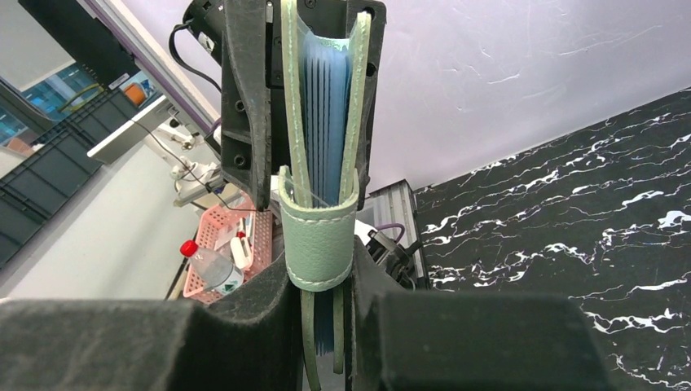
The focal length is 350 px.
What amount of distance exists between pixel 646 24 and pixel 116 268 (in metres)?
2.627

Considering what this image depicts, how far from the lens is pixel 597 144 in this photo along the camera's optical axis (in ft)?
2.097

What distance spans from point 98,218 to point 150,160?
0.708 metres

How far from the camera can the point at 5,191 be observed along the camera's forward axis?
1828 millimetres

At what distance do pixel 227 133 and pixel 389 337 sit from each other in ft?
0.583

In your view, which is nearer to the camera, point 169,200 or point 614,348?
point 614,348

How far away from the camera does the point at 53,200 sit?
79.37 inches

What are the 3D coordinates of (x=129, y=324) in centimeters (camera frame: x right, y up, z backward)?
(-2.0, -1.1, -3.2)

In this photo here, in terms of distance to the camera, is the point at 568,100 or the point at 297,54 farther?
the point at 568,100

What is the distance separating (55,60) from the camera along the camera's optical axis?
273.5cm

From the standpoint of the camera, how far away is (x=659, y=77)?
0.662 metres

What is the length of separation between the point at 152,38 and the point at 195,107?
13.5cm

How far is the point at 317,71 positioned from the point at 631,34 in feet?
2.594

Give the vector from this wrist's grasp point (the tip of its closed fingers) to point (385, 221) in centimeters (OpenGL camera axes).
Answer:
(9.6, -3.3, -63.7)

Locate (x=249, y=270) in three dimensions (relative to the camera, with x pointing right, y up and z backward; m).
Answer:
(-0.218, -0.163, -0.800)

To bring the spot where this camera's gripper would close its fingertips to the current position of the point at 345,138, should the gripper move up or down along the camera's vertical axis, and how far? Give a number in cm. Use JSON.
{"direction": "up", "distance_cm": 3.2}

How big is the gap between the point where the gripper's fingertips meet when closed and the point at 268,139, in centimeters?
5.0

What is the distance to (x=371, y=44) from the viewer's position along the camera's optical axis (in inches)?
7.36

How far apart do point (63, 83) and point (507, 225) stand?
338.1 centimetres

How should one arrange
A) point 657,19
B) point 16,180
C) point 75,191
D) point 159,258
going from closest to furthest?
point 657,19 < point 16,180 < point 75,191 < point 159,258

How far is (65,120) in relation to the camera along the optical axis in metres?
2.285

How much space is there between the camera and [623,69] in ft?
2.159

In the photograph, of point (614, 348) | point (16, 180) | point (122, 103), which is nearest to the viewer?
point (614, 348)

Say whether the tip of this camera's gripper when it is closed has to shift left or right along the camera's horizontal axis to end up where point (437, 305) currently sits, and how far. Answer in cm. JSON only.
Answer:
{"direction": "right", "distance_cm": 1.7}

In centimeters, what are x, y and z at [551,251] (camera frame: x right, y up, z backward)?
(31.7, -8.1, -54.2)

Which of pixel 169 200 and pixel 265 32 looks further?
pixel 169 200

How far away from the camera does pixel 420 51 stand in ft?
2.134
